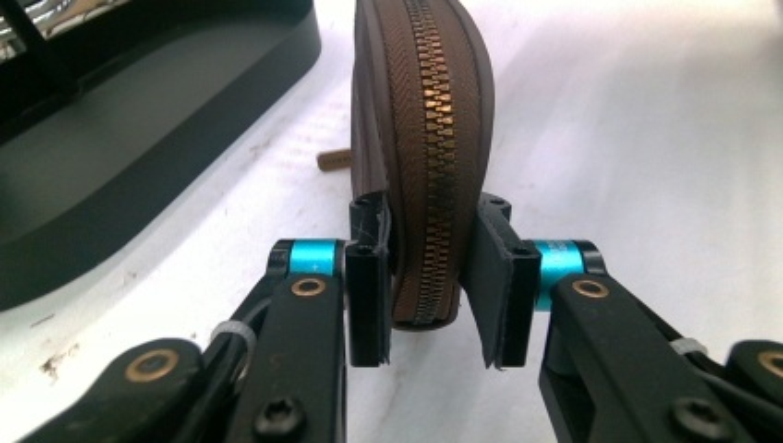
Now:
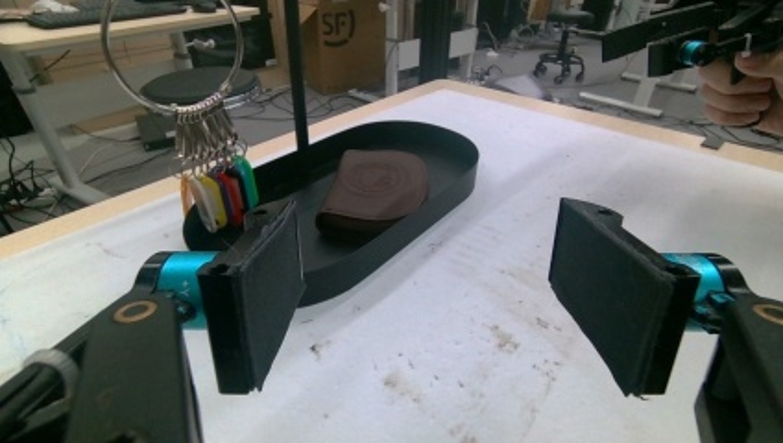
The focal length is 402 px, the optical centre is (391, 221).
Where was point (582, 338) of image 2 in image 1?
hidden
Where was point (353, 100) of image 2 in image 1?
out of view
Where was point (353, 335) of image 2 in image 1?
[120, 322]
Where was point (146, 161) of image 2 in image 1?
out of view
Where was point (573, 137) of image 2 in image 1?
out of view
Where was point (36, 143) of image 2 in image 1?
out of view
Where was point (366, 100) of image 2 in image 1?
out of view
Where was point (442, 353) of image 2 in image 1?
hidden
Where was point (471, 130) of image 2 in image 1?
out of view
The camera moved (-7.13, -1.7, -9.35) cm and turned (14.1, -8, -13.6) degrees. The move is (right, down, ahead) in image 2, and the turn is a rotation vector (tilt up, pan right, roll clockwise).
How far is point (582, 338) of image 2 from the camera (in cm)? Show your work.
Same point in image 1: hidden, so can't triangulate
Estimated depth ≈ 25.1 cm
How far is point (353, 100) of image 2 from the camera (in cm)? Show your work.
Same point in image 1: out of view, so can't triangulate
Estimated depth ≈ 254.6 cm
